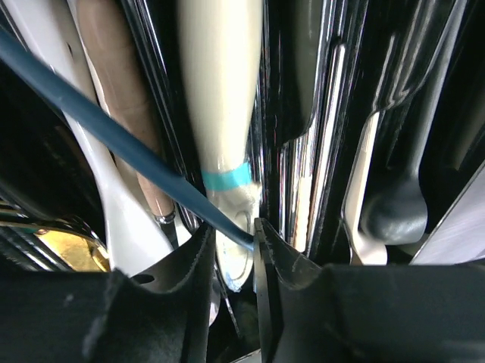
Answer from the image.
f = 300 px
teleop check: sideways distance from claw to the thin blue handle? [cm]
Answer:
3.1 centimetres to the left
How far away does the thin blue handle sit from the point where this was shot? [cm]
Answer:
roughly 7.9 centimetres
